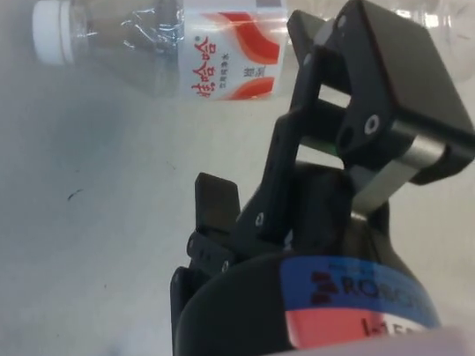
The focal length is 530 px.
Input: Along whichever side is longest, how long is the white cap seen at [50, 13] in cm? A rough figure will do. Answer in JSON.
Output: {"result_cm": 3}
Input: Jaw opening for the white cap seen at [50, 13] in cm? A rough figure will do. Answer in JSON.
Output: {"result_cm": 2}
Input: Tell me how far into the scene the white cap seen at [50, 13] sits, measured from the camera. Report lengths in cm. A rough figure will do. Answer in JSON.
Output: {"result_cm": 26}
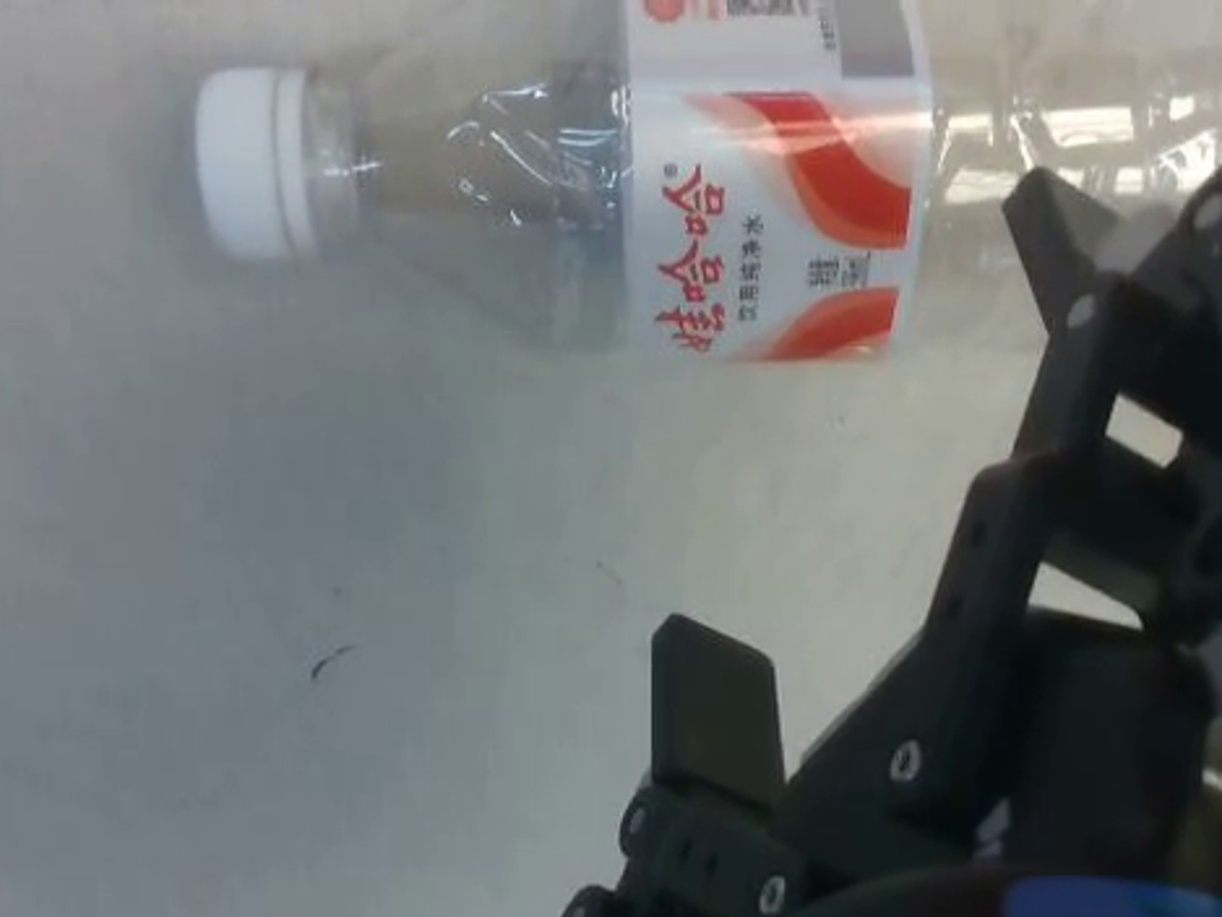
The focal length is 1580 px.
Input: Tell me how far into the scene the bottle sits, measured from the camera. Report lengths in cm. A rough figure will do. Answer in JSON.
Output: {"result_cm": 26}
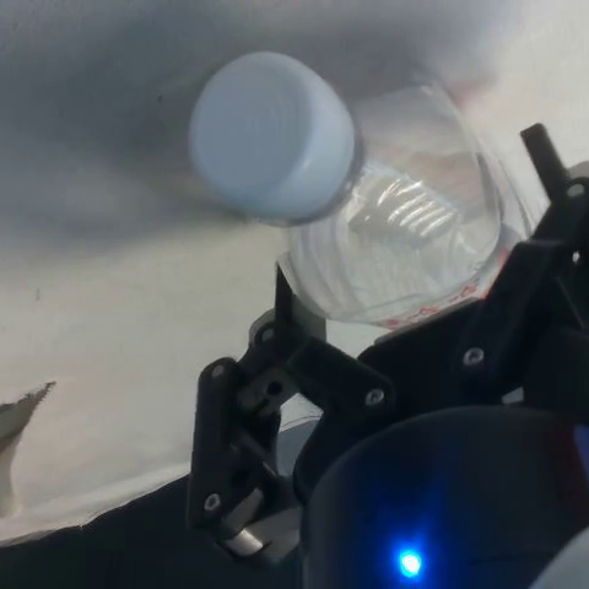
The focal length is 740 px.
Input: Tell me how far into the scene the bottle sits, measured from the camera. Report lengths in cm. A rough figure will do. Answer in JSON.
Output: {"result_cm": 20}
